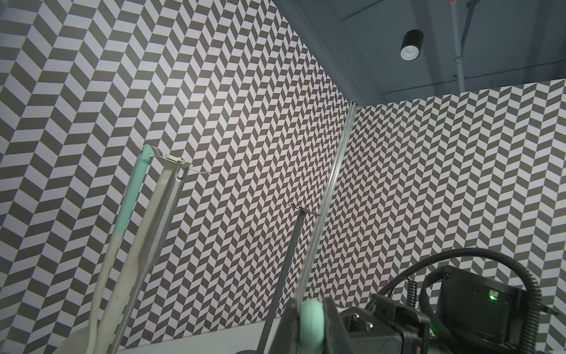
The camera's distance to the point at (374,205) comes out to 769 millimeters.
The distance from the point at (341,133) to the point at (207,307) is 834 millimeters.
The distance of the point at (286,135) from the point at (155,24) is about 431 millimeters.
The distance of the point at (66,212) from the point at (374,205) is about 836 millimeters.
Between the point at (207,307) and the point at (126,174), the one that lies farther from the camera is the point at (207,307).
Between the point at (341,133) and the point at (155,24), the greater distance from the camera belongs to the point at (341,133).
Along the camera's viewing axis, the point at (286,135) is 731 millimeters out.
